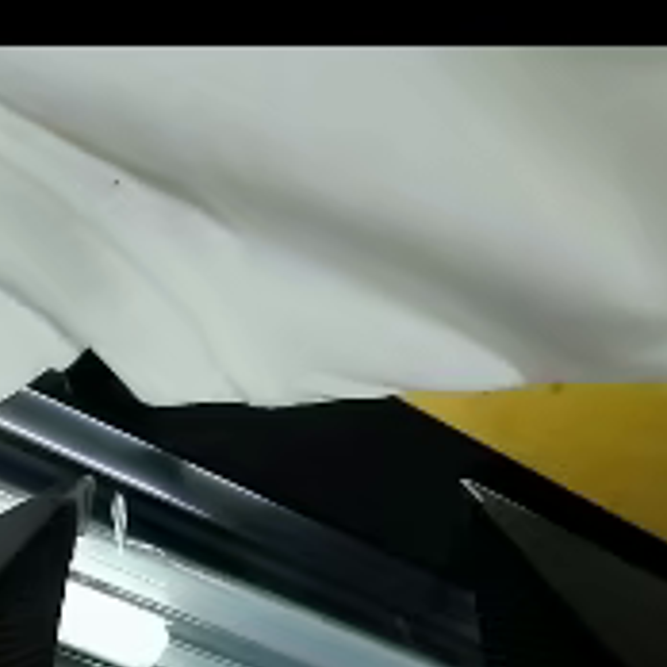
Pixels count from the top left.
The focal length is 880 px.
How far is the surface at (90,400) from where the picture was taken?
That's 0.219 m.
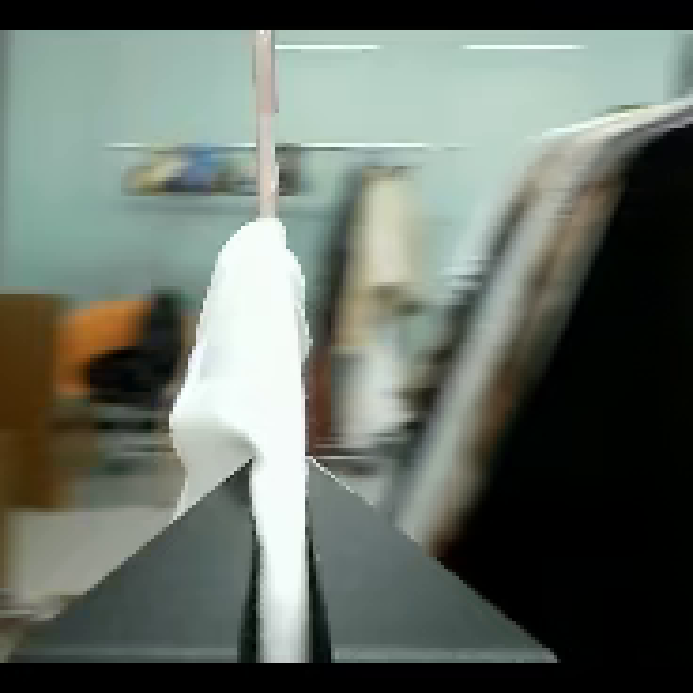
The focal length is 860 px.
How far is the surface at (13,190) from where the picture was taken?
That's 3.231 m.
